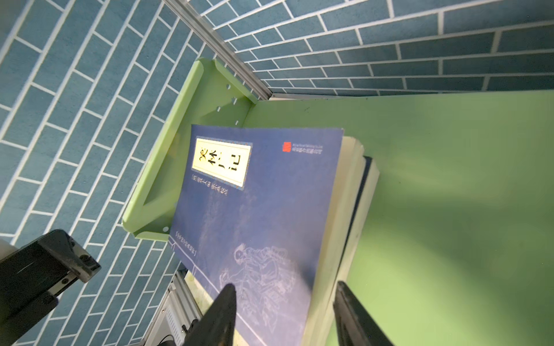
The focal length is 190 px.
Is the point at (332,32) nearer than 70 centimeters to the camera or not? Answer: yes
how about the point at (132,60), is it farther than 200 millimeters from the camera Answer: yes
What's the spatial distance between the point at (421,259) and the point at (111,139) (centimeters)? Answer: 67.3 centimeters
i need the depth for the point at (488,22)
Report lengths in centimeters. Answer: 25.7 centimeters
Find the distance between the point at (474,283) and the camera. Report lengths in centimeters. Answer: 10.2 centimeters
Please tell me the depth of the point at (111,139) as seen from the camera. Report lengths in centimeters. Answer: 50.8 centimeters
